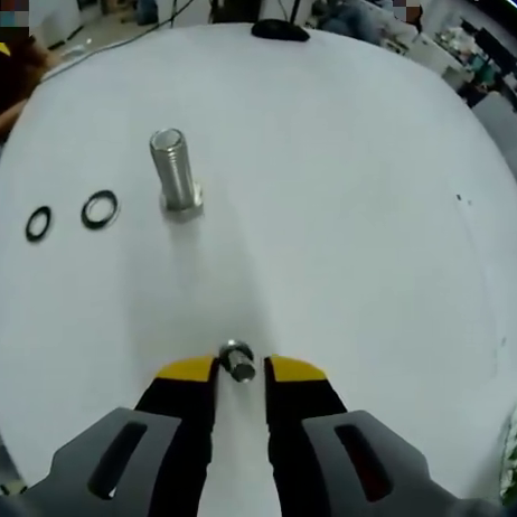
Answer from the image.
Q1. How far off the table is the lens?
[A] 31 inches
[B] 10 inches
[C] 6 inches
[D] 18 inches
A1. C

